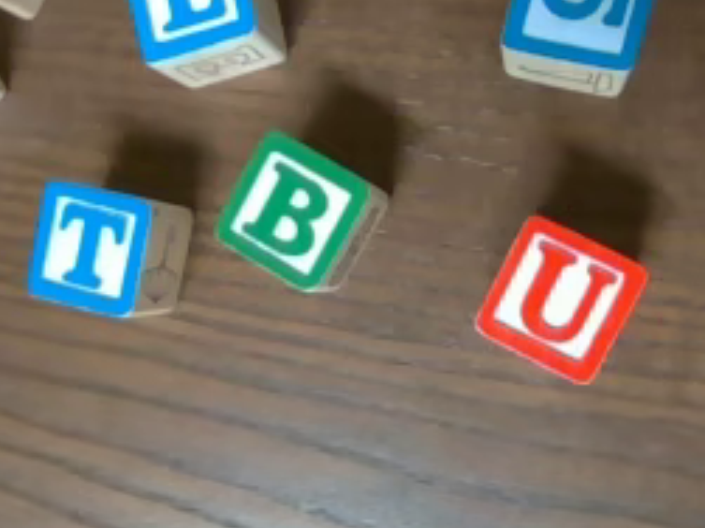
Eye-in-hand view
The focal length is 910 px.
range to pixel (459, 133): 244 mm
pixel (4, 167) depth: 270 mm
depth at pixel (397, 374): 246 mm
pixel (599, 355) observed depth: 207 mm
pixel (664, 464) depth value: 232 mm
